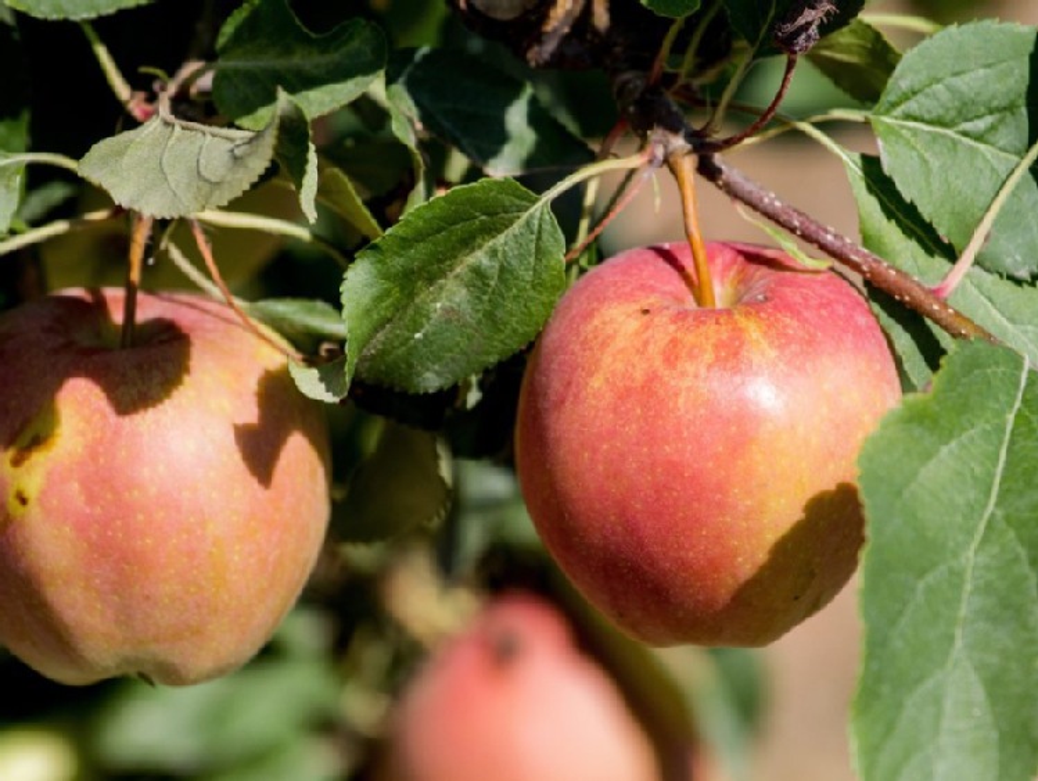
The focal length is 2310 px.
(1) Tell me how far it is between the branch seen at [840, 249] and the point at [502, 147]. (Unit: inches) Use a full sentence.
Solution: From the branch seen at [840, 249] to the point at [502, 147] it is 3.3 inches.
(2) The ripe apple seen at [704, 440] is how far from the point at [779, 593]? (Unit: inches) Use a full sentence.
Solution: The actual distance between the point at [779, 593] and the ripe apple seen at [704, 440] is close to 1.4 inches.
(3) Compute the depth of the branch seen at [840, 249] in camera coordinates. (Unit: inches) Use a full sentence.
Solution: The range from the camera to the branch seen at [840, 249] is 17.2 inches.
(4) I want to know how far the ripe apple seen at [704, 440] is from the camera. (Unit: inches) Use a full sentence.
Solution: The ripe apple seen at [704, 440] is at a depth of 16.5 inches.
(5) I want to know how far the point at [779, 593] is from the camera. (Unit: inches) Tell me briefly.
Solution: The point at [779, 593] is at a depth of 17.0 inches.
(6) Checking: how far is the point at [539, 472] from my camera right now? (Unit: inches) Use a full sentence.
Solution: In camera coordinates, the point at [539, 472] has a depth of 17.3 inches.
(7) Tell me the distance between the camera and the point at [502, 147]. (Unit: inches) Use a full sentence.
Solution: From where the picture was taken, the point at [502, 147] is about 19.1 inches away.
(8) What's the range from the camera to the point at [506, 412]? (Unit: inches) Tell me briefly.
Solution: The point at [506, 412] is at a depth of 19.1 inches.
